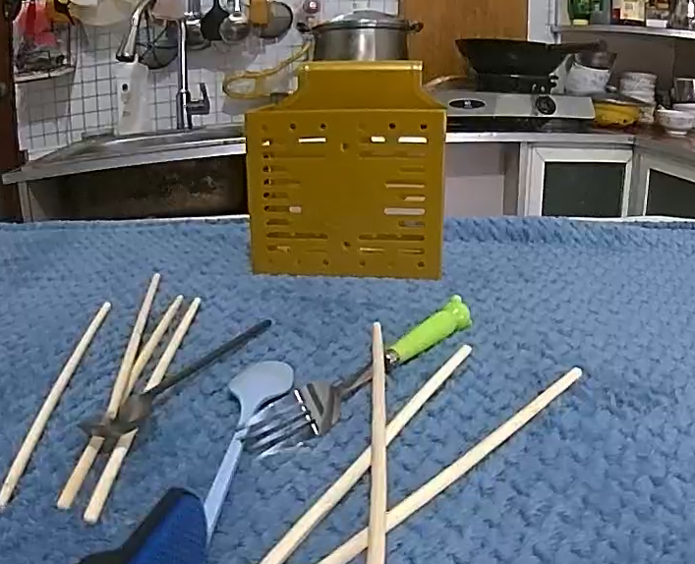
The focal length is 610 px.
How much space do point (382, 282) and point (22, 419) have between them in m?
0.28

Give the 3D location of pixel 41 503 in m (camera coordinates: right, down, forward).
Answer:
(-0.137, 0.093, 0.228)

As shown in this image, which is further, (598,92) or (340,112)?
(598,92)

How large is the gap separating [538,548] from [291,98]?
1.369 ft

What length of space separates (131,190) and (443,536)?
128.1 centimetres

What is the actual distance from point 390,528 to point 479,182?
4.246 ft

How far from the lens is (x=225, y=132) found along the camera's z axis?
151.2 centimetres

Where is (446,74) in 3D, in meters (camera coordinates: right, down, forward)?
(0.296, -0.658, 1.816)

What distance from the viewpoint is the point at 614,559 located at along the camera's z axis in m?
0.19

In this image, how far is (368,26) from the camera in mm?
1391

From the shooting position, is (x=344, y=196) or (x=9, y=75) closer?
(x=344, y=196)

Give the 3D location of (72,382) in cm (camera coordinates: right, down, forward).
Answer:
(-16.3, 5.6, 32.7)

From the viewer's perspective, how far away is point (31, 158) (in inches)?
67.94

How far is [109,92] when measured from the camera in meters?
1.70

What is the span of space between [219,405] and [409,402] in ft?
0.32

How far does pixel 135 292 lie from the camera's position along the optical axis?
45.3 cm

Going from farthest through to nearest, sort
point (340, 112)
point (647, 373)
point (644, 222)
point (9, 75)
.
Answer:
point (9, 75)
point (644, 222)
point (340, 112)
point (647, 373)

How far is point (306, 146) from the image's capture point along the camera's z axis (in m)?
0.44

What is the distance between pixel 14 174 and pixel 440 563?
130.0 centimetres

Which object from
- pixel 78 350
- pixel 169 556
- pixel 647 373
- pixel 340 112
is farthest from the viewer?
pixel 340 112

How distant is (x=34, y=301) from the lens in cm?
45.3

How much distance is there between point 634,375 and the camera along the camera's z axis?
309 millimetres

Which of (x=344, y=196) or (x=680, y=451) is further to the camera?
(x=344, y=196)
